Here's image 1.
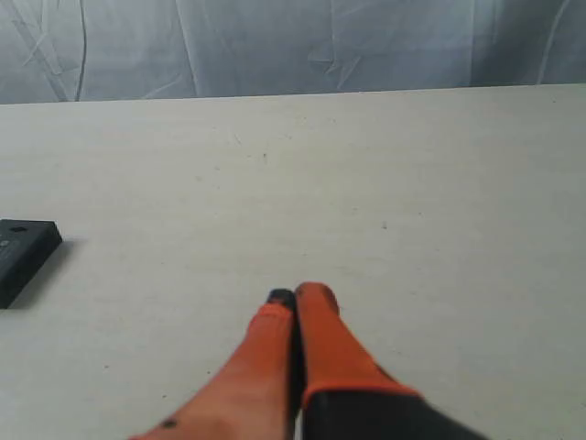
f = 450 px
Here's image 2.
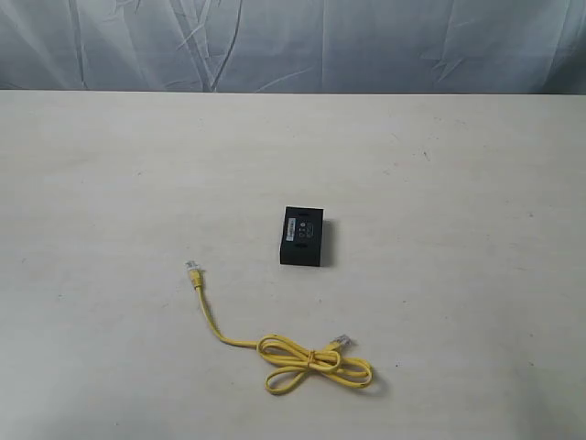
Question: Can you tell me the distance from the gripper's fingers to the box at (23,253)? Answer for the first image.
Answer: approximately 33.8 centimetres

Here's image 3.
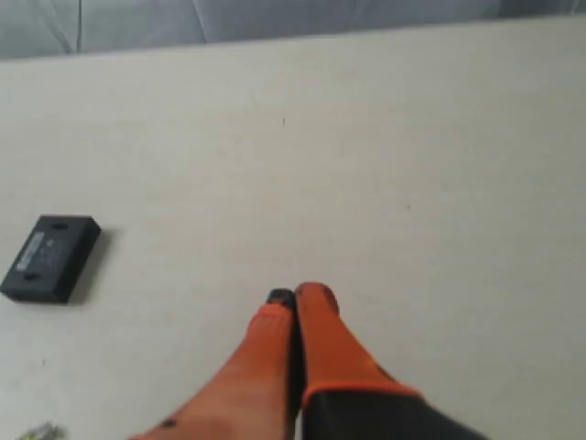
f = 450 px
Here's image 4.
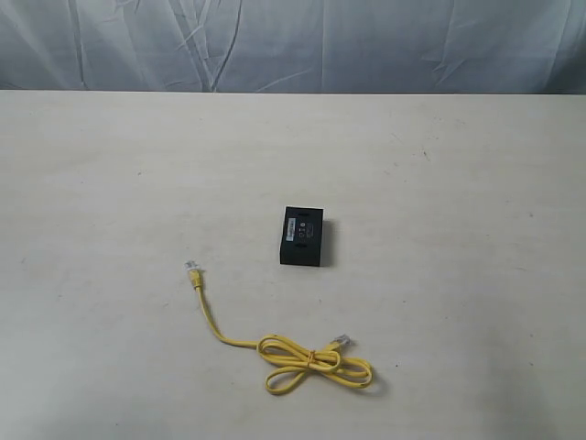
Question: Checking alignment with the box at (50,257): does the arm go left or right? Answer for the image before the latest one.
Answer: left

